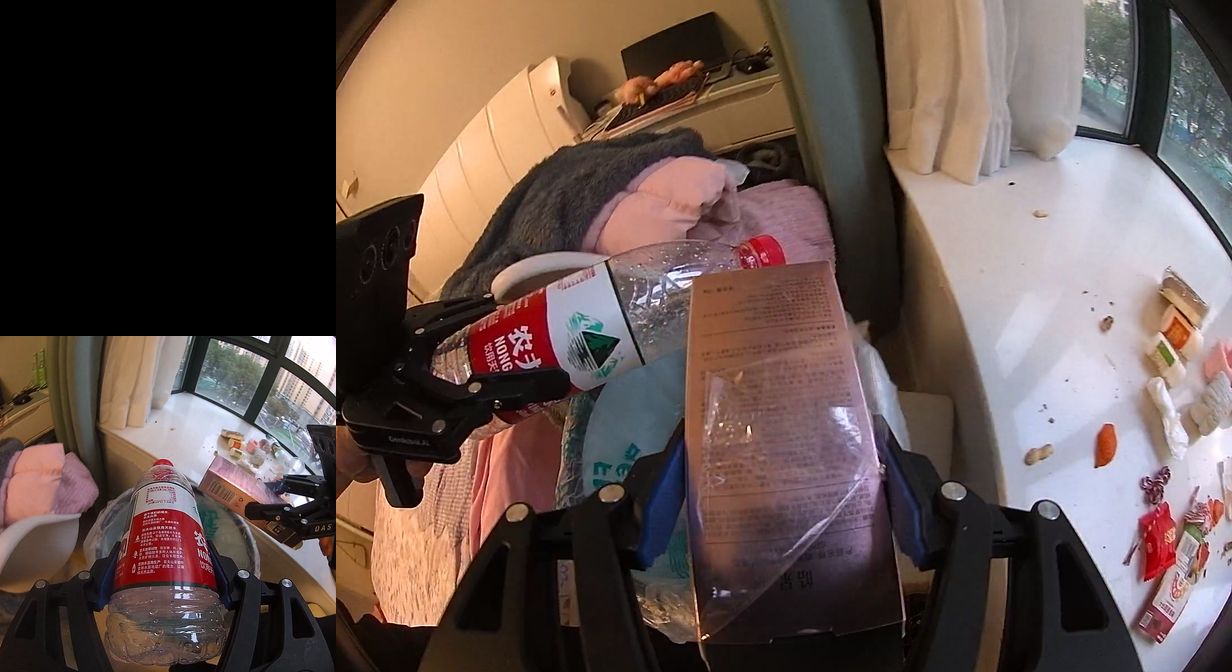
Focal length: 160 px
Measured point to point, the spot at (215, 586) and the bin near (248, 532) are 20 cm apart.
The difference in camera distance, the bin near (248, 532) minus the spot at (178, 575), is 18 cm.
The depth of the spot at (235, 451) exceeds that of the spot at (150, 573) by 46 cm.
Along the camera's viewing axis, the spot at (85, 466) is 53 cm out.
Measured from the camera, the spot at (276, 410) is 69 cm away.
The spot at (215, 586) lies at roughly 8 cm from the camera.
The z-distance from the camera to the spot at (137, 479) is 66 cm.
